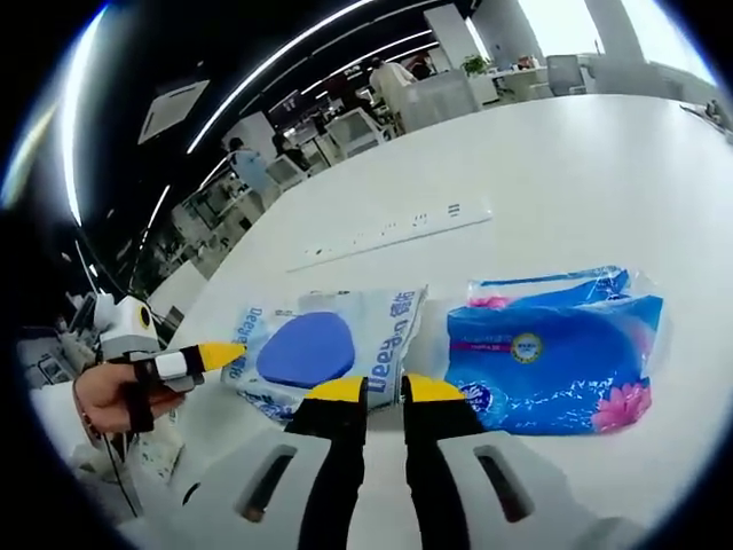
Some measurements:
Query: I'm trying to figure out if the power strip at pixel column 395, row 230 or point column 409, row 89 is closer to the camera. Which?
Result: power strip at pixel column 395, row 230
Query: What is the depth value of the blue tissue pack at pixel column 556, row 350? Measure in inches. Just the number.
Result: 4.0
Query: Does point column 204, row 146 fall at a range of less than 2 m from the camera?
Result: no
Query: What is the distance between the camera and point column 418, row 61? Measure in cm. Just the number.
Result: 388.3
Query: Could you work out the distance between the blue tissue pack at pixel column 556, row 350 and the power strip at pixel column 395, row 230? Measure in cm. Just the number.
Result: 22.6
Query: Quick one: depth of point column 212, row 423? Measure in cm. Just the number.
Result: 18.5
